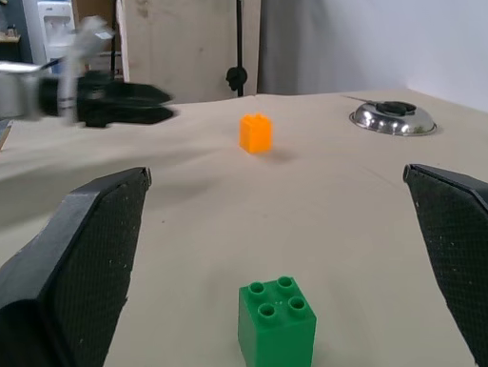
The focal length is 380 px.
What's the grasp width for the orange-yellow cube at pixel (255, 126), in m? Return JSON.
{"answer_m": 0.043}
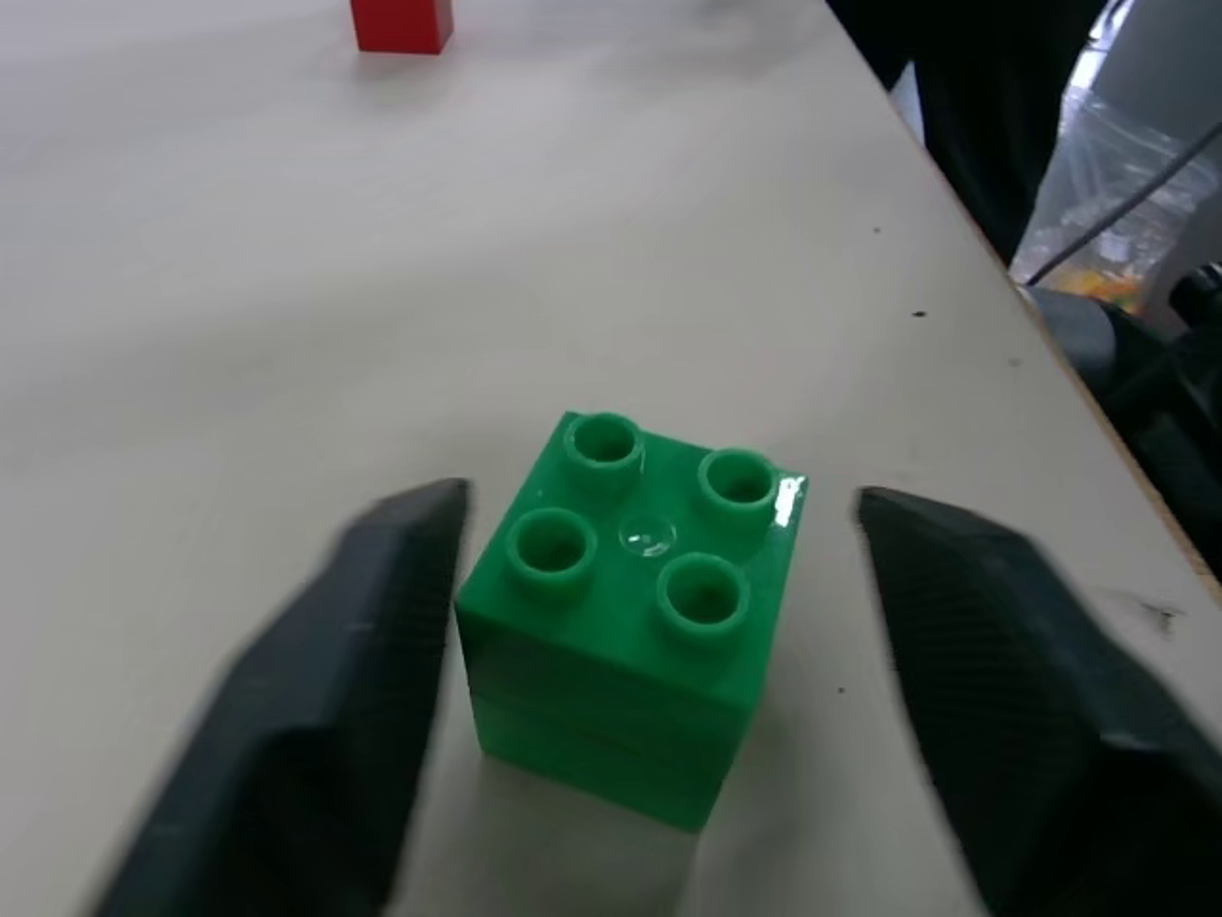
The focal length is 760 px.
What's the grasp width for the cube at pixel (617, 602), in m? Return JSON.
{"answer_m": 0.034}
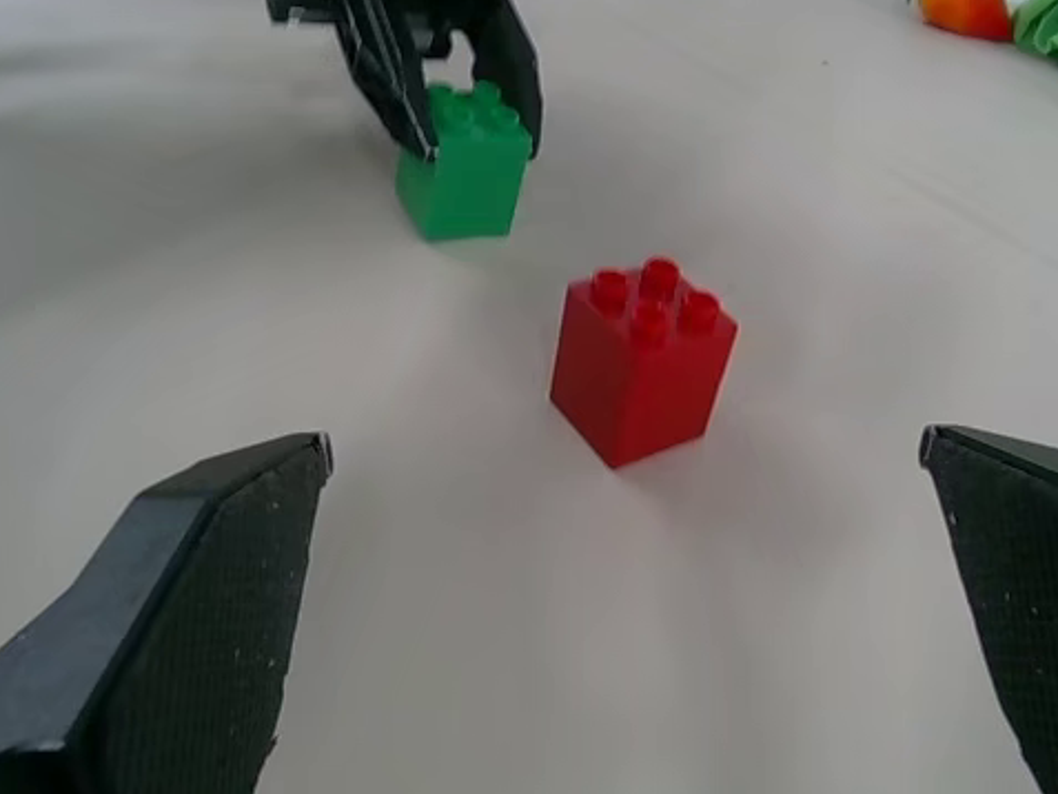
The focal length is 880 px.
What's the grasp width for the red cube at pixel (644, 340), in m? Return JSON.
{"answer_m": 0.045}
